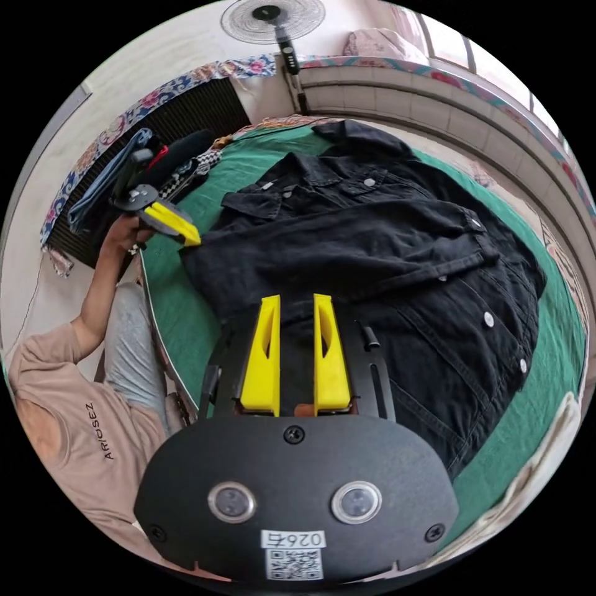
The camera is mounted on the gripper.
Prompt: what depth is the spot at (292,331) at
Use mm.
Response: The spot at (292,331) sits about 355 mm away.

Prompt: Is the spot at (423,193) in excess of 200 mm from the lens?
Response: Yes.

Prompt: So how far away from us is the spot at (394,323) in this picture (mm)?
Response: Its depth is about 314 mm.

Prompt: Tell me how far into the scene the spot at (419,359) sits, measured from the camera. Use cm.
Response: It's 28.1 cm away.

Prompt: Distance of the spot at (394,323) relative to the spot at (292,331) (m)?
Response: About 0.209 m, straight-line.

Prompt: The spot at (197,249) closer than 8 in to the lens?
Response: No.

